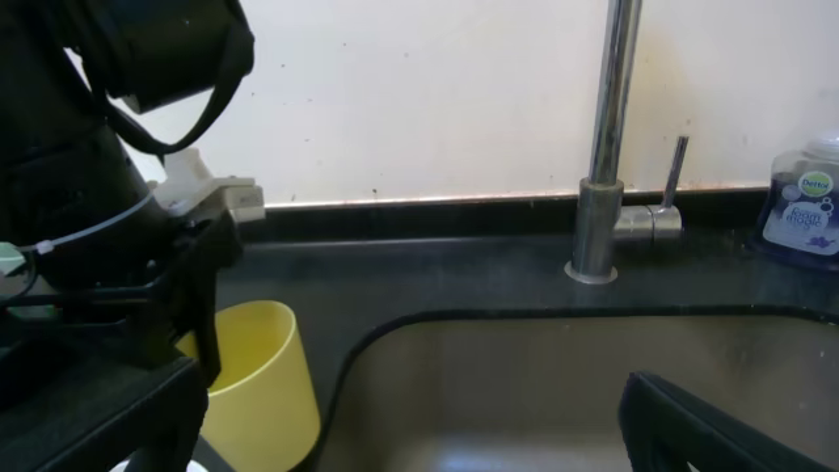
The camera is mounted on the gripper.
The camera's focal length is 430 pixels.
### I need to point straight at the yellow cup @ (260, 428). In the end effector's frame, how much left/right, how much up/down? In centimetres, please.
7.9 centimetres to the left, 10.8 centimetres down

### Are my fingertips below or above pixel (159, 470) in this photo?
Above

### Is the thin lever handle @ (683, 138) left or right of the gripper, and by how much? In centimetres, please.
21.0 centimetres to the right

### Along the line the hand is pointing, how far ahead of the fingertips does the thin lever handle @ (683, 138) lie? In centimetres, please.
Approx. 27.4 centimetres

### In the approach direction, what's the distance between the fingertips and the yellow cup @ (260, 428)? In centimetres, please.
Approx. 6.7 centimetres

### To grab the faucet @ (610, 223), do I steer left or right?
Right

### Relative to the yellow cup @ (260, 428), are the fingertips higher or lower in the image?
Higher

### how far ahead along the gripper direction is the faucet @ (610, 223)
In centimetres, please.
Approx. 25.7 centimetres

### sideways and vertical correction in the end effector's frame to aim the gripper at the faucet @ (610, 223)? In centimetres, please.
15.9 centimetres to the right, 8.6 centimetres down

